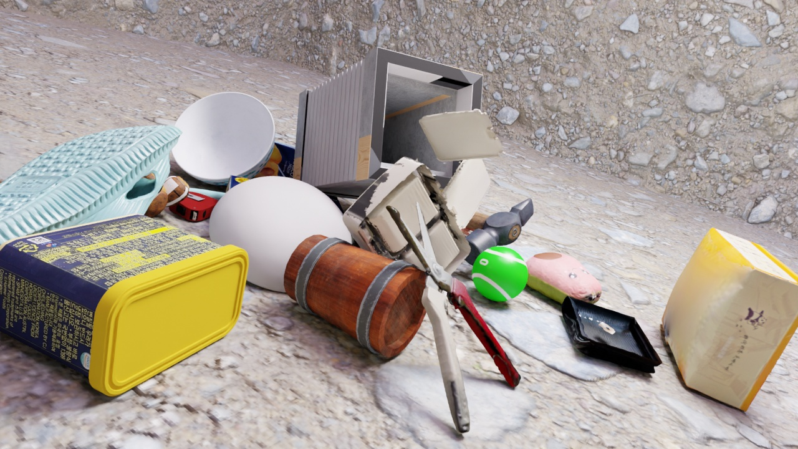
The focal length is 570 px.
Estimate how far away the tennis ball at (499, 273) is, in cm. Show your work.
Edges: (471, 274), (528, 274)
Physical span ≈ 6.7 cm
Span in the image = 528 − 471 = 57 px
Depth = focal length × physical span ÷ span in the image = 570 × 6.7 ÷ 57 = 67.0 cm
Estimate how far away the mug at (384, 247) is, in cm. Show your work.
Edges: (359, 225), (443, 219)
Physical span ≈ 10.8 cm
Span in the image = √((443 − 359)² + (225 − 219)²) = 84 px
Depth = focal length × physical span ÷ span in the image = 570 × 10.8 ÷ 84 = 73.3 cm
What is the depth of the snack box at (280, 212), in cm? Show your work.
Edges: (209, 223), (342, 213)
Physical span ≈ 16.0 cm
Span in the image = √((342 − 209)² + (223 − 213)²) = 133 px
Depth = focal length × physical span ÷ span in the image = 570 × 16.0 ÷ 133 = 68.6 cm
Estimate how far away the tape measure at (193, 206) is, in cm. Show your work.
Edges: (169, 208), (218, 200)
Physical span ≈ 5.8 cm
Span in the image = √((218 − 169)² + (208 − 200)²) = 50 px
Depth = focal length × physical span ÷ span in the image = 570 × 5.8 ÷ 50 = 66.1 cm
